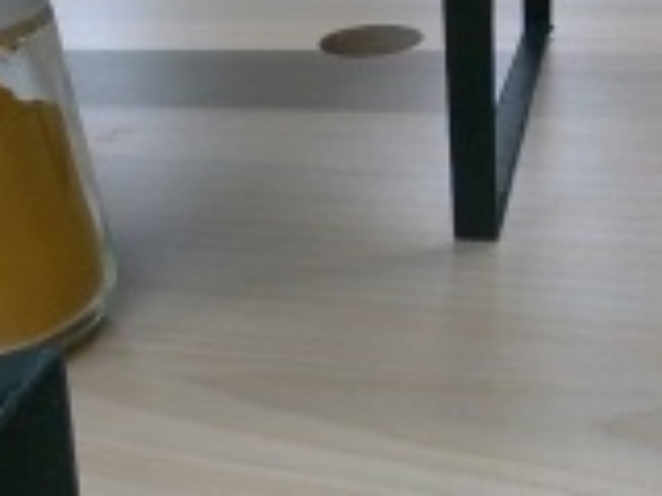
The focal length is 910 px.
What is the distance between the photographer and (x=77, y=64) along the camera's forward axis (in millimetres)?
525

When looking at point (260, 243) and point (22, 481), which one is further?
point (260, 243)

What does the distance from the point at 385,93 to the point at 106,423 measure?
0.826 ft

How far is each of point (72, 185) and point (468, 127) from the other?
0.12 m

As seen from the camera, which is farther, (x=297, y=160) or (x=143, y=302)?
(x=297, y=160)

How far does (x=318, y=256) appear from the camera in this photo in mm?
316

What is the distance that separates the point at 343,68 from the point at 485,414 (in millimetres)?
283

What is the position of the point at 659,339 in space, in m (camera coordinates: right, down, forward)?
(0.096, 0.027, 0.258)

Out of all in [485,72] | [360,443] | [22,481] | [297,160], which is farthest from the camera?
[297,160]

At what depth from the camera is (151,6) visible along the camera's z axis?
0.62m

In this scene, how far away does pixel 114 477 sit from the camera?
228 millimetres

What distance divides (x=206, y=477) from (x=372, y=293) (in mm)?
93

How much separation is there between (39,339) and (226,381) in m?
0.06

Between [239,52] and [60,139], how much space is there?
10.85 inches

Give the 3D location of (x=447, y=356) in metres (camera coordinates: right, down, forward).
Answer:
(0.034, 0.032, 0.261)

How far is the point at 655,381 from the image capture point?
242mm

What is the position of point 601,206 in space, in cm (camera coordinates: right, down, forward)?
(9.9, -1.5, 33.0)

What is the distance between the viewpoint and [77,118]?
0.883 ft

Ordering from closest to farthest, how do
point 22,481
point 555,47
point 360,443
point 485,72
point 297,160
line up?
1. point 22,481
2. point 360,443
3. point 485,72
4. point 297,160
5. point 555,47

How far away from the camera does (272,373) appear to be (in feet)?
0.86

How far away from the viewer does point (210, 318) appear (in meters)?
0.29

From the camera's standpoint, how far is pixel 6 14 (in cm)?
23.5
